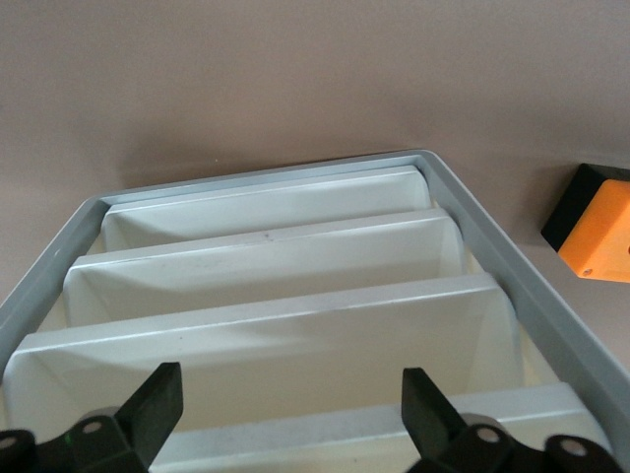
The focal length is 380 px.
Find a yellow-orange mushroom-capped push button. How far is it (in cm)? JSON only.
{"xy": [587, 229], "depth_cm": 31.3}
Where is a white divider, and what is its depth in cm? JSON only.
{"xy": [259, 207], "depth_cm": 31.2}
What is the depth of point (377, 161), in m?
0.306
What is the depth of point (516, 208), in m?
0.350
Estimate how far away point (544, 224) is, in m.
0.361
